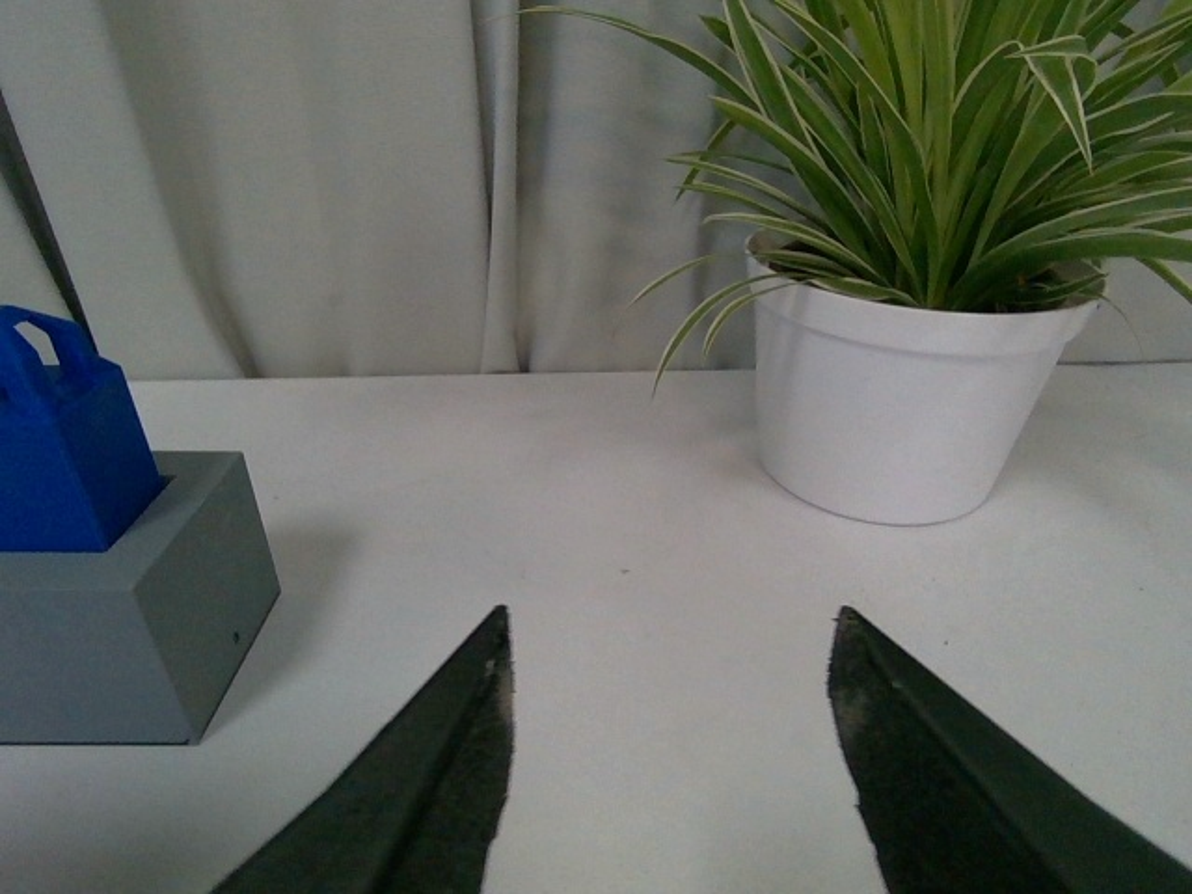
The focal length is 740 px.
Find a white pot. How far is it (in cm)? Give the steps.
Pixel: (891, 408)
Endpoints: (756, 398), (1027, 415)
Size in the image = sqrt((1027 - 756)^2 + (415 - 398)^2) = 272 px
True size: about 14.1 cm
Distance from the camera = focal length * true size / size in the image = 740 * 14.1 / 272 = 38.4 cm
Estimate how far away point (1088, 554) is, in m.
0.394
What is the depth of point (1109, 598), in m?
0.363
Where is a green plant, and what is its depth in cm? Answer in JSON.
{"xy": [961, 153], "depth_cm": 32.7}
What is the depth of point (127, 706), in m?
0.275
